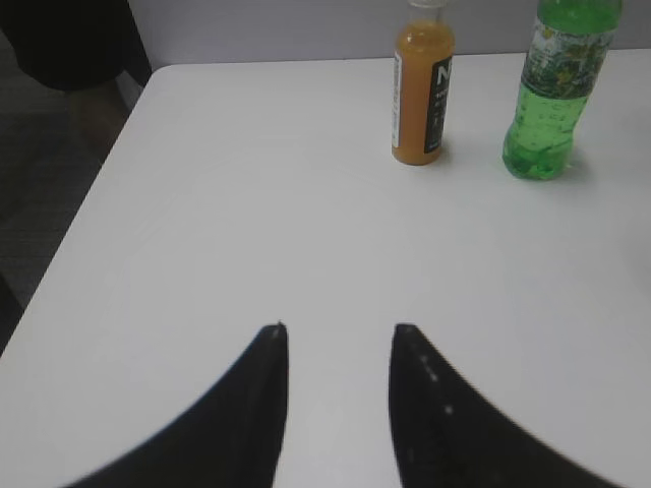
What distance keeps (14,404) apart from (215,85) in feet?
1.326

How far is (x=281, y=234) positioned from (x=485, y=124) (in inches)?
10.45

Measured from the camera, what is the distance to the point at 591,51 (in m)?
0.373

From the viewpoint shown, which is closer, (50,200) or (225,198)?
(225,198)

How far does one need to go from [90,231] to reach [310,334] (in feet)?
0.751

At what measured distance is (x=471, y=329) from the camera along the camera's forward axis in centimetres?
37.5

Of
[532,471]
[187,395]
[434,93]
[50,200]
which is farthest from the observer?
[50,200]

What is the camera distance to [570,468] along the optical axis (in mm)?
66

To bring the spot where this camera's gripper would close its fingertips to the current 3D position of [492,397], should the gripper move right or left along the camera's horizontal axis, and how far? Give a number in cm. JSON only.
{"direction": "right", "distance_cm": 10.9}

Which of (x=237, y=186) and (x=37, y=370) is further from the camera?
(x=237, y=186)

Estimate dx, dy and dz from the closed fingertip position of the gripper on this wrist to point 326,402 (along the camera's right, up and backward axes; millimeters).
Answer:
(-4, -85, -220)

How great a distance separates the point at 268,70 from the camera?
0.631 metres

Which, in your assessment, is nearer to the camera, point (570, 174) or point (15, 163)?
point (570, 174)

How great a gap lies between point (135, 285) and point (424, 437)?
369mm

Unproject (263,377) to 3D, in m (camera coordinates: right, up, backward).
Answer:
(-0.012, -0.027, -0.091)

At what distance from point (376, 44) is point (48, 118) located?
158.7 centimetres

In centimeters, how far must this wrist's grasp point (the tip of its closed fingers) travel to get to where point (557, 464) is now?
6.1

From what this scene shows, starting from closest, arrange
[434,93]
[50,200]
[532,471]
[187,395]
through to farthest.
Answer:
1. [532,471]
2. [187,395]
3. [434,93]
4. [50,200]

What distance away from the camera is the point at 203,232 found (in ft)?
1.470

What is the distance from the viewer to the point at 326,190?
1.580ft

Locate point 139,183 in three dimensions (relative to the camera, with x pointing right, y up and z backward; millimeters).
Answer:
(-186, 46, -494)

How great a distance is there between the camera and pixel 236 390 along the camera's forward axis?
0.087 metres

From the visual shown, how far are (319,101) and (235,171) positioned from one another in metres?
0.148

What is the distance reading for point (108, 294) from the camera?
40.5 cm

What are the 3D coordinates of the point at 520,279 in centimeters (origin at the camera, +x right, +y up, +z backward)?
(15.5, -4.0, -40.6)

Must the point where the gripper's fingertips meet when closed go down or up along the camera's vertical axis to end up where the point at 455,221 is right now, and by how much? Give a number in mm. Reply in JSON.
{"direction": "up", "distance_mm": 40}

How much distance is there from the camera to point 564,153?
459 mm
